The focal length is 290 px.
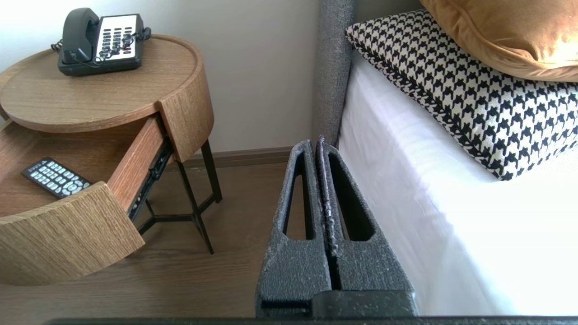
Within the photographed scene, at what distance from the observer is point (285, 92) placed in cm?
107.1

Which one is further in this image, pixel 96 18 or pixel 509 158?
pixel 96 18

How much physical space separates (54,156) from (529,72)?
30.34 inches

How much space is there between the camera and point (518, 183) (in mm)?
379

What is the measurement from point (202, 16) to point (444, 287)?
0.88 m

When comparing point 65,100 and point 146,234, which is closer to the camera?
point 65,100

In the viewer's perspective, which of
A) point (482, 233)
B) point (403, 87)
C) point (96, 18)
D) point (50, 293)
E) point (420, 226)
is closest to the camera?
point (482, 233)

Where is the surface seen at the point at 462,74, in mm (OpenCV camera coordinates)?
(249, -130, 427)

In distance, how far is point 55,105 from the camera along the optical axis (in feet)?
1.71

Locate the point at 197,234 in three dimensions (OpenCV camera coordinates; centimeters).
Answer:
(-33.1, 24.9, 101.7)

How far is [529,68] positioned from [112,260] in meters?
0.59

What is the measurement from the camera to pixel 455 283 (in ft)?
1.16

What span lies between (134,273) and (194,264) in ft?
0.61

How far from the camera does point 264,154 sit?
49.95 inches

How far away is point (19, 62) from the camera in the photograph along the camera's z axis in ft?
2.06

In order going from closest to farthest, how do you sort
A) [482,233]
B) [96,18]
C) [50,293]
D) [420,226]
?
1. [482,233]
2. [420,226]
3. [96,18]
4. [50,293]

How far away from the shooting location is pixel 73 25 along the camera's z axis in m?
0.60

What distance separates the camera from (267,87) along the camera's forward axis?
1.05 m

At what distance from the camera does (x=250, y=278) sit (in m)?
0.91

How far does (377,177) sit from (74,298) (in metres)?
0.95

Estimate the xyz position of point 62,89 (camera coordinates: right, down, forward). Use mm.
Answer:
(-448, -143, 564)

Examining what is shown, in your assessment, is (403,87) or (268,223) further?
(268,223)

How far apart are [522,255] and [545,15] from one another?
25.8cm
